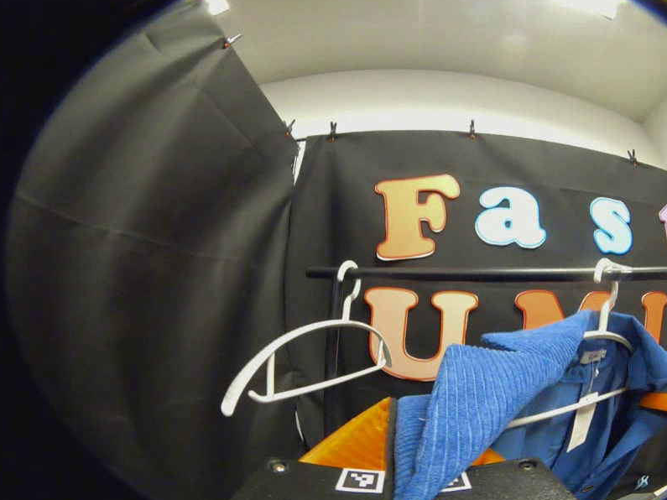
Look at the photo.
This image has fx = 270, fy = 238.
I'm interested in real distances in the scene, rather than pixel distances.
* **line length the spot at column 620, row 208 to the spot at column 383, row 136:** 956 mm.
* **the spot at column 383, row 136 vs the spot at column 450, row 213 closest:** The spot at column 450, row 213.
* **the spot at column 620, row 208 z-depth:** 507 mm.
